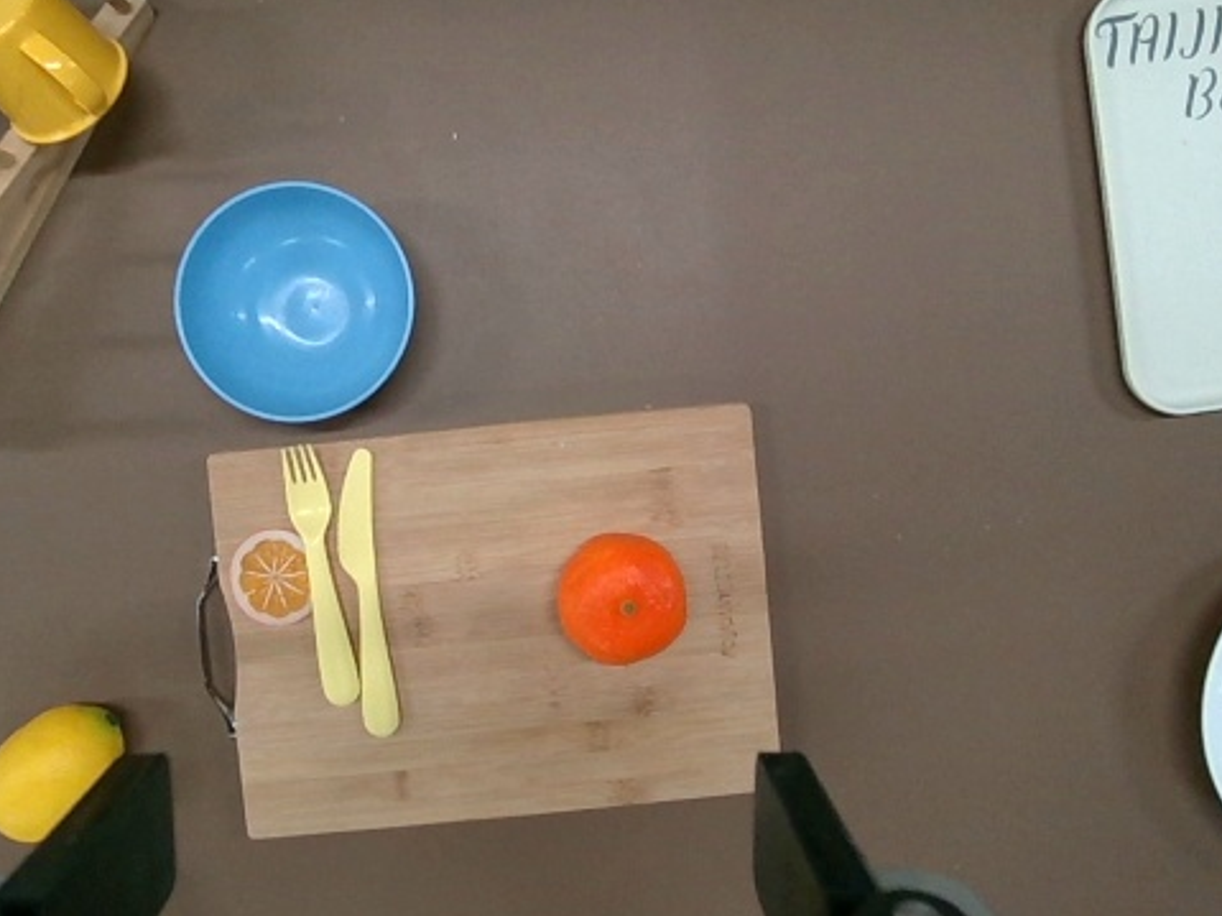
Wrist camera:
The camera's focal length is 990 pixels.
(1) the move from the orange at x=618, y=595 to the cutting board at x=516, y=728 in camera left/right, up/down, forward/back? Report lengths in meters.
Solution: Left: 0.057 meters, down: 0.092 meters, forward: 0.058 meters.
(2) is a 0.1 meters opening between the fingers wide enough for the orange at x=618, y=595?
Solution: Yes.
